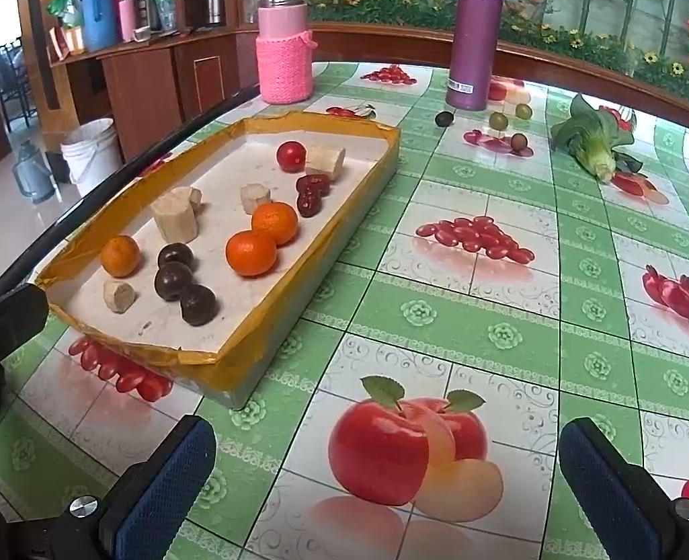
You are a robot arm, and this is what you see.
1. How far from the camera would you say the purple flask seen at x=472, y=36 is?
47.1 cm
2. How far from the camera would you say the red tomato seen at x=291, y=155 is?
37.9 cm
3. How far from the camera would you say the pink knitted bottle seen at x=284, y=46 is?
48.5 cm
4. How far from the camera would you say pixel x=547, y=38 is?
104.2 cm
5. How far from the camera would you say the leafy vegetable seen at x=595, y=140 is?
40.1 cm
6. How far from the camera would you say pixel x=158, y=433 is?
20.0 cm
